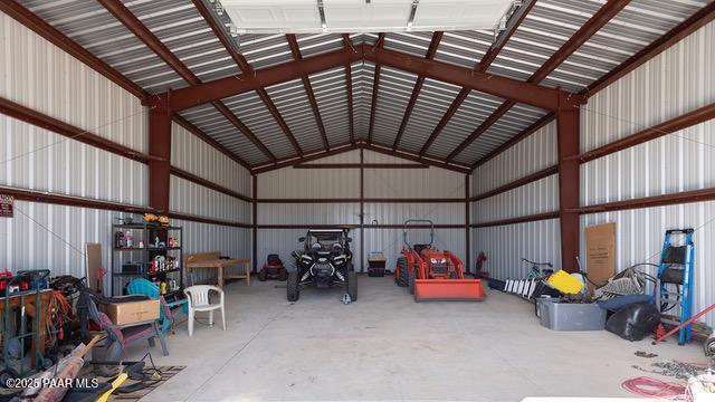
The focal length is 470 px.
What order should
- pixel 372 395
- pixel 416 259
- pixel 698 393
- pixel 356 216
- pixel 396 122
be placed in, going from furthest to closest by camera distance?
pixel 356 216 → pixel 396 122 → pixel 416 259 → pixel 372 395 → pixel 698 393

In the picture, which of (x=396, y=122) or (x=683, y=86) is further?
(x=396, y=122)

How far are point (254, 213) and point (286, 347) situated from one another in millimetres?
12499

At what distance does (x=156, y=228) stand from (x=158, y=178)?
1.24 metres

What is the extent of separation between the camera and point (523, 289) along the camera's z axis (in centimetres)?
1088

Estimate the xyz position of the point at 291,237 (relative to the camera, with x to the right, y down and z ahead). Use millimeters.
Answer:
(-2542, 1389, 17969)

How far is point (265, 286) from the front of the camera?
1359 centimetres

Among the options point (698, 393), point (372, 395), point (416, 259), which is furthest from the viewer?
point (416, 259)

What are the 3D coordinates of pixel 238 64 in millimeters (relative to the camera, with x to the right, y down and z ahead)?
(-2273, -2615, 8977)

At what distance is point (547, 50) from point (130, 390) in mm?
7719

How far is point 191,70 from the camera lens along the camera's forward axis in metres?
8.84

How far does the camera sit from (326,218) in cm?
1808

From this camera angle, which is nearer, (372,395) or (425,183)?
(372,395)

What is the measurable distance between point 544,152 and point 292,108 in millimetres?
6424

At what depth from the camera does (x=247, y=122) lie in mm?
12625

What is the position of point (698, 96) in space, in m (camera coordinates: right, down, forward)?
(4.46, -1.36, 6.14)

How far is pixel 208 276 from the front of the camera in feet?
42.7

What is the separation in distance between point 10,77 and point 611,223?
9133 millimetres

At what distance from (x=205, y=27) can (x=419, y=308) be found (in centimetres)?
630

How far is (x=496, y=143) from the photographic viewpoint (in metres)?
14.1

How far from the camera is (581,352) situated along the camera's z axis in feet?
18.7

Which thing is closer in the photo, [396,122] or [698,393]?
[698,393]

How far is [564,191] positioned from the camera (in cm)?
935
